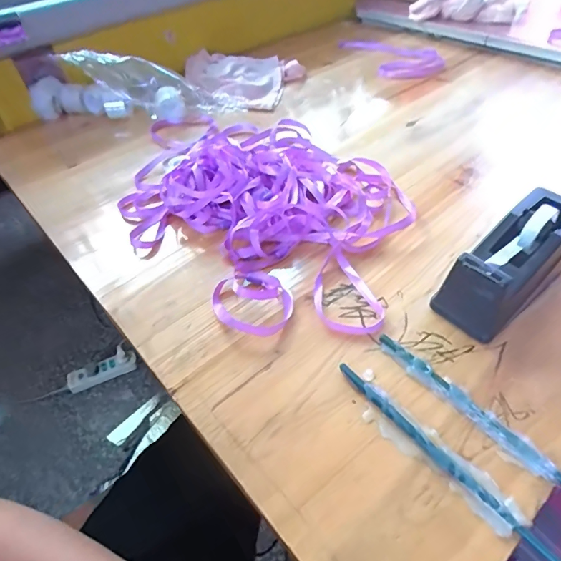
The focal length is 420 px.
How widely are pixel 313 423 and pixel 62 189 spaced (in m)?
0.465

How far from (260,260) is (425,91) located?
509mm

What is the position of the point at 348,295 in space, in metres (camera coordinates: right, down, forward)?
(0.066, 0.014, 0.406)

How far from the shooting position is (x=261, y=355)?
36.6 cm

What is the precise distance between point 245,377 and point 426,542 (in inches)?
6.78

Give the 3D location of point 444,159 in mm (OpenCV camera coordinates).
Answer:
(225, -167, 575)

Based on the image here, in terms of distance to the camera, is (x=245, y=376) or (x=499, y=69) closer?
(x=245, y=376)

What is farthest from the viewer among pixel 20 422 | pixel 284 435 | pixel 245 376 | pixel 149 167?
pixel 20 422

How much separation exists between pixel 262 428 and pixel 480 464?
0.157m

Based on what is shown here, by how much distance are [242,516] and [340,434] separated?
0.286 meters

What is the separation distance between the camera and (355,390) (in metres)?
0.336

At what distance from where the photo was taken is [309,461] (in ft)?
0.983

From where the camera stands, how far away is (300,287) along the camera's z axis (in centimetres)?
41.9

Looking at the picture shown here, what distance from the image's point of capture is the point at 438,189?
1.719 feet

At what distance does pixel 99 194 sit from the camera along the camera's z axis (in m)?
0.544

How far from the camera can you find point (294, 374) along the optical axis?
35.3cm

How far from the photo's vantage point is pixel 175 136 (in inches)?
25.59

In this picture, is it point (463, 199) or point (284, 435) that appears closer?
point (284, 435)

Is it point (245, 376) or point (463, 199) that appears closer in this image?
point (245, 376)

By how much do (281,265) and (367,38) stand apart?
735 millimetres

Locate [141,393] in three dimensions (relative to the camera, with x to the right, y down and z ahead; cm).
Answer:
(-38.7, 31.3, 116.2)

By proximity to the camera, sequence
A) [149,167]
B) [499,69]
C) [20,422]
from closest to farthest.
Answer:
1. [149,167]
2. [499,69]
3. [20,422]

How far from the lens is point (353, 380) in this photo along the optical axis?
0.340 m
